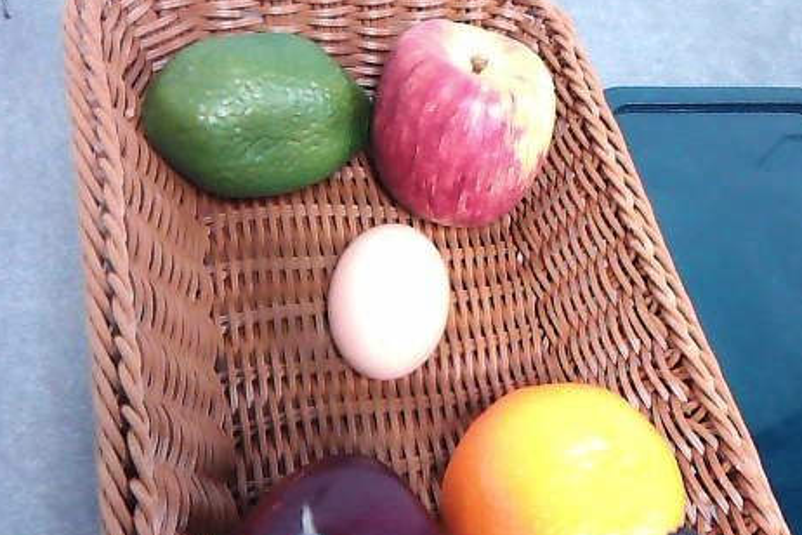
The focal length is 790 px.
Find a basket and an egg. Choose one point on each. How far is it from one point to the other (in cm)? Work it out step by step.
Basket: pixel (151, 384), depth ≈ 22.7 cm
Egg: pixel (389, 301), depth ≈ 27.1 cm
Offset in the image plane ≈ 6.7 cm
Depth offset = 27.1 − 22.7 = 4.4 cm
Total distance = √(offset in the image plane² + depth offset²) = √(6.7² + 4.4²) = 8.0 cm
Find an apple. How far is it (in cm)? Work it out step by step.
Location: (462, 120)
Edge pixels: (429, 220), (491, 32)
Size in the image = √((491 − 429)² + (220 − 32)²) = 198 px
True size ≈ 7.6 cm
Distance from the camera = focal length × true size ÷ size in the image = 790 × 7.6 ÷ 198 = 30.3 cm
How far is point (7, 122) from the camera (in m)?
0.320
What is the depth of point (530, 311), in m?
0.332
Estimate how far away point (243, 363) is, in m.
0.287
